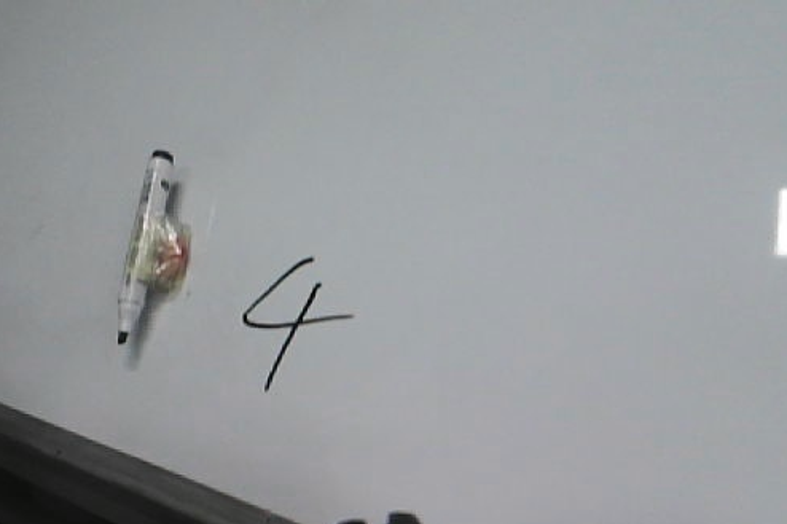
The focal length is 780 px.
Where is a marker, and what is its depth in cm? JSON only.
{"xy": [161, 163], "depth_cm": 49.5}
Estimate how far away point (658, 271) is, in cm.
32.7
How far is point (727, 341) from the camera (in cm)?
30.3
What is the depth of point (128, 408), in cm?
46.6
